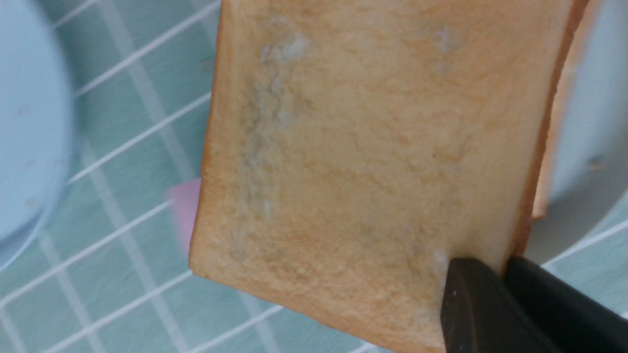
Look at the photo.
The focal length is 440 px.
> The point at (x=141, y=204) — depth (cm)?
25 cm
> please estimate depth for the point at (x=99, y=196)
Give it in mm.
257 mm
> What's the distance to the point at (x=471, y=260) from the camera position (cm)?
11 cm
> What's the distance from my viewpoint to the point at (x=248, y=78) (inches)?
6 in
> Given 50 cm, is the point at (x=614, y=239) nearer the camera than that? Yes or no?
yes
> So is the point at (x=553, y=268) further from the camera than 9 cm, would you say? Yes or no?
yes
